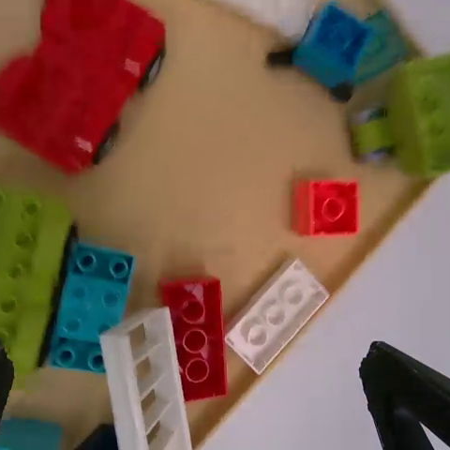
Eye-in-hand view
**Which image direction, left or right, takes a centred tool toward the teal studded brick at pixel (90, 304)?
[A] left [B] right**
[A] left

**Wiping the photo from its right edge toward its left edge, which gets reached sooner, the teal studded brick at pixel (90, 304) or the small red brick at pixel (326, 207)?
[A] the teal studded brick [B] the small red brick**
[B] the small red brick

**If the red wheeled toy car at pixel (77, 76) were nudged slightly to the right from the camera's view, would the red wheeled toy car at pixel (77, 76) and the white openwork brick at pixel (150, 380) end up closer together or further apart?
[A] further apart [B] closer together**
[B] closer together

**From the camera, which is not to the right of the other, the small red brick at pixel (326, 207) or the white openwork brick at pixel (150, 380)?
[A] the small red brick [B] the white openwork brick**
[B] the white openwork brick

**Trimming a strip off just one side edge, which side, right or left, would you crop to cut out the white studded brick at pixel (277, 314) but keep the red studded brick at pixel (195, 338)?
[A] right [B] left**
[A] right

